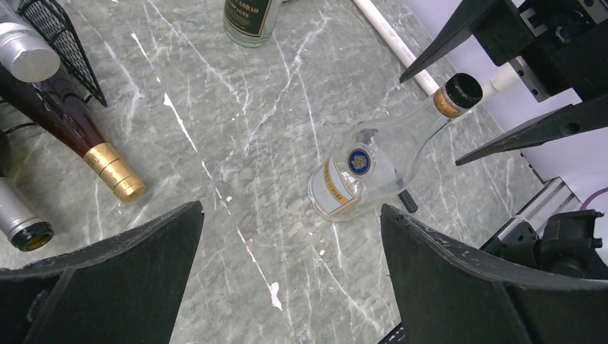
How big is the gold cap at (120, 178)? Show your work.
True span ~ 6.8 cm
Edges: (93, 147), (137, 197)
Span in the image = sqrt((137 - 93)**2 + (197 - 147)**2) = 67 px
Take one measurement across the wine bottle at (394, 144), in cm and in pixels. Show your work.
True span ~ 6.9 cm
Edges: (366, 121), (418, 164)
Span in the image = sqrt((418 - 366)**2 + (164 - 121)**2) = 67 px
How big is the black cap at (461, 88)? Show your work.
True span ~ 2.7 cm
Edges: (451, 78), (477, 103)
Span in the image = sqrt((477 - 451)**2 + (103 - 78)**2) = 36 px
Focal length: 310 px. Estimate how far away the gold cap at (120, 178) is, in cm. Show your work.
Distance = focal length * true span / span in the image = 310 * 6.8 / 67 = 31.5 cm
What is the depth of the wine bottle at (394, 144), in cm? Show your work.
Distance = focal length * true span / span in the image = 310 * 6.9 / 67 = 31.9 cm
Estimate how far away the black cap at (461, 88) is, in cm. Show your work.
Distance = focal length * true span / span in the image = 310 * 2.7 / 36 = 23.2 cm
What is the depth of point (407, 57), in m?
0.613
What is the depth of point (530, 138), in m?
0.224
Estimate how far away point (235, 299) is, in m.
0.358
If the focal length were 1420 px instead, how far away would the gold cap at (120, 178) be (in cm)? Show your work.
Distance = focal length * true span / span in the image = 1420 * 6.8 / 67 = 144.1 cm
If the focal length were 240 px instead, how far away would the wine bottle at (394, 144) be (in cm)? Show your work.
Distance = focal length * true span / span in the image = 240 * 6.9 / 67 = 24.7 cm
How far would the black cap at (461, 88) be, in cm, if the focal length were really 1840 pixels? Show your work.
Distance = focal length * true span / span in the image = 1840 * 2.7 / 36 = 138.0 cm
